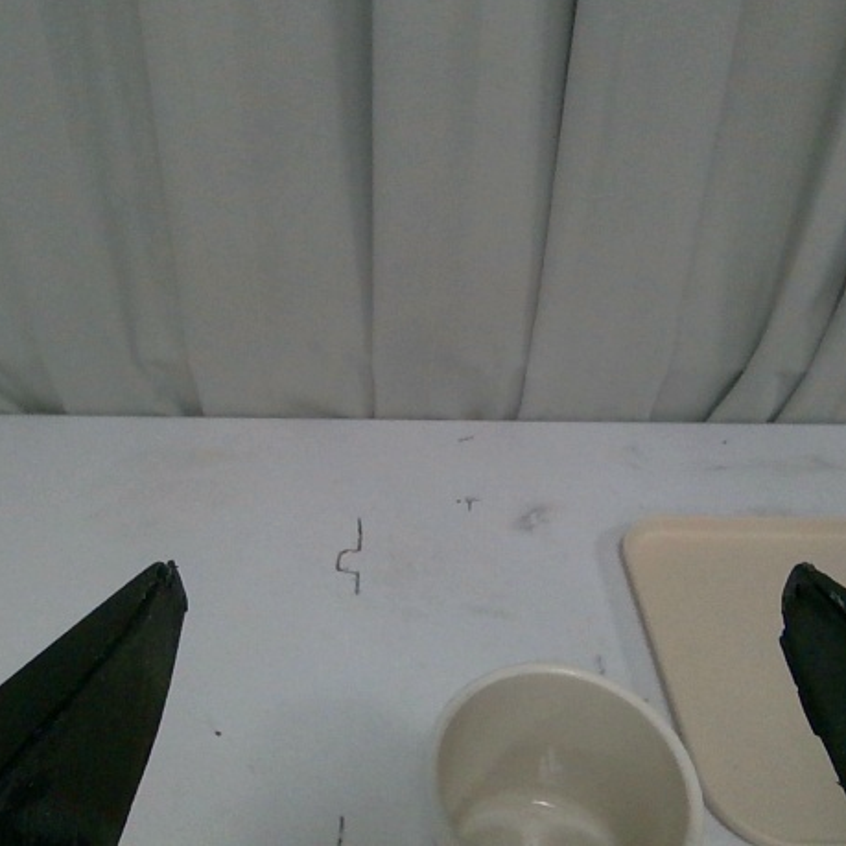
[request] left or right of the gripper, the mug at (564, 763)?
A: left
B: right
[reply] B
[request] From the gripper's perspective, how far above or below its aim is the mug at (564, 763)?
A: up by 21.9cm
B: down by 21.9cm
[reply] B
